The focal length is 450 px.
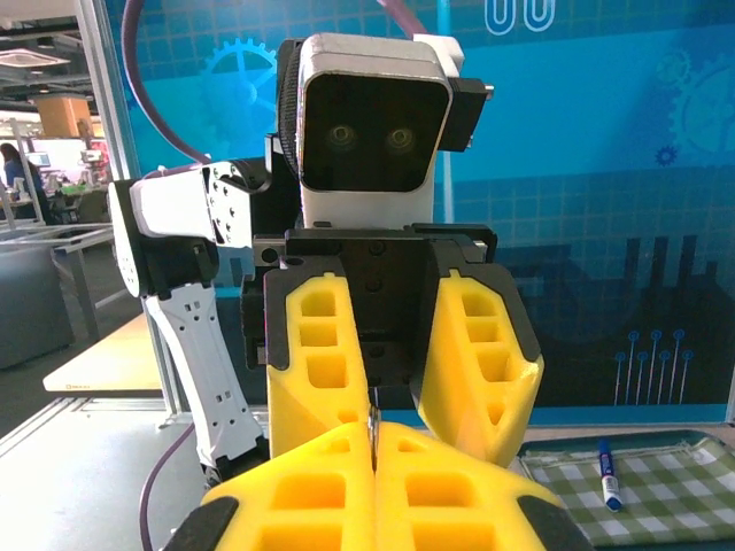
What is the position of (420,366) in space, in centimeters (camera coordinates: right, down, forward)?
(2.0, 3.3, 17.2)

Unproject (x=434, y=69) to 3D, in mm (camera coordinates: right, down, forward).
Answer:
(19, -60, 128)

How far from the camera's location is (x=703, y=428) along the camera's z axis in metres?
0.751

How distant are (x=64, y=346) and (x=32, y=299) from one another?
0.404m

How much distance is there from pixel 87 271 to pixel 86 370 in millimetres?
3189

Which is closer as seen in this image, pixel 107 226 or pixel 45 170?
pixel 107 226

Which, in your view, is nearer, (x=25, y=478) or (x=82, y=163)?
(x=25, y=478)

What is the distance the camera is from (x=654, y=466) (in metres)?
0.629

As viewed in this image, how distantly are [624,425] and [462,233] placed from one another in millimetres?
757

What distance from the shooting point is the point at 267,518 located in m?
0.059

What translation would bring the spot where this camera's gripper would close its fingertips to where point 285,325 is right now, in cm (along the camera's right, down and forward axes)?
(-2.5, -2.2, 3.5)

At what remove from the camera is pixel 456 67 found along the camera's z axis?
0.139 meters

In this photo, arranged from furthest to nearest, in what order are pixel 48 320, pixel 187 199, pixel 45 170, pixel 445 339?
pixel 45 170
pixel 48 320
pixel 187 199
pixel 445 339

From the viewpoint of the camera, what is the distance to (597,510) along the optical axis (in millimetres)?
562

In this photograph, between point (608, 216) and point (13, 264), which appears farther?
point (13, 264)

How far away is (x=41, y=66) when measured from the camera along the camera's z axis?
176.85 inches

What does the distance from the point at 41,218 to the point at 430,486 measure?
17.217ft

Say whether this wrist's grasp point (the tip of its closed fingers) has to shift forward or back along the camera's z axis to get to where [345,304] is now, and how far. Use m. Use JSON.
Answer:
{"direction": "forward", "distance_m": 0.043}

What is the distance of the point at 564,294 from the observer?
29.50 inches

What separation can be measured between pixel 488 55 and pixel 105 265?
13.108 ft

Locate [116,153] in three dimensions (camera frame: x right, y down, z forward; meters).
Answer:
(-0.404, -0.203, 0.714)

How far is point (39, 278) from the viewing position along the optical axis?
3025 millimetres

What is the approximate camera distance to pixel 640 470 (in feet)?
2.045

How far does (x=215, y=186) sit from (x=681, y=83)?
688 mm

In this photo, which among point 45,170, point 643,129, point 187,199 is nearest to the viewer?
point 187,199

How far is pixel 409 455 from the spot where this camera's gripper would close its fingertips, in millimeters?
19

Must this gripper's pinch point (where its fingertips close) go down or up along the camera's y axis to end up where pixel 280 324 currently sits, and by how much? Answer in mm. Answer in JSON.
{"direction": "up", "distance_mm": 22}
